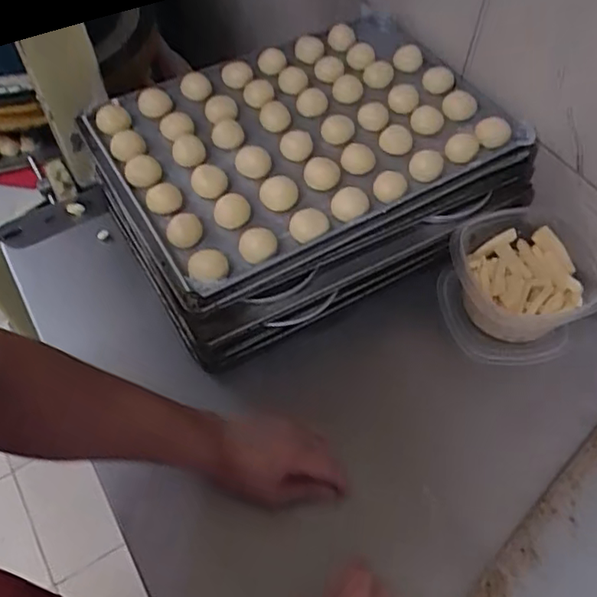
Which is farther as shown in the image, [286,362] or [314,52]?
[314,52]

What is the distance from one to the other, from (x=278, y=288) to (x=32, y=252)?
398 mm

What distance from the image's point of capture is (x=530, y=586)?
0.552m

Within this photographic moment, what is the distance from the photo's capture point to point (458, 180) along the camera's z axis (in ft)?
2.236

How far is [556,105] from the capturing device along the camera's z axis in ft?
2.288

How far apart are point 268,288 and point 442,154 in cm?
26.2

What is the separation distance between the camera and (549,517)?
58.8cm

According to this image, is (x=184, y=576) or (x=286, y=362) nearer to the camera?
(x=184, y=576)

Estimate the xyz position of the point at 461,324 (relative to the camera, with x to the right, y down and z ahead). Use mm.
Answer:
(214, 34, 764)

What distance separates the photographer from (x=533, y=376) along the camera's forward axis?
27.22 inches

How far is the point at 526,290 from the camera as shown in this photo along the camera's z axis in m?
0.681

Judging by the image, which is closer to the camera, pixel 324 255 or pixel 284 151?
pixel 324 255

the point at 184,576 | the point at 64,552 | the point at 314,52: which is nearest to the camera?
the point at 184,576

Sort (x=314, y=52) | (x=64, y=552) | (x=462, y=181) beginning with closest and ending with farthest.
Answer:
(x=462, y=181), (x=314, y=52), (x=64, y=552)

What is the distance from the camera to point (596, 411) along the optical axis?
0.671 meters

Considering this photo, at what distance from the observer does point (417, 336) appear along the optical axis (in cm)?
72.8

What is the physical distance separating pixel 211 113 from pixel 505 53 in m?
0.338

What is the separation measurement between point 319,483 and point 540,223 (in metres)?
0.408

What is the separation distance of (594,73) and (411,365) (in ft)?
1.230

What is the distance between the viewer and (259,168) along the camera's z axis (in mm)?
666

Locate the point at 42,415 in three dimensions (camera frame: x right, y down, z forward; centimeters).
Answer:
(-19.8, 9.1, 45.1)

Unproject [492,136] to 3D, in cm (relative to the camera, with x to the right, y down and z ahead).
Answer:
(22.8, -19.0, 68.5)

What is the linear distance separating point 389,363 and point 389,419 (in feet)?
0.225
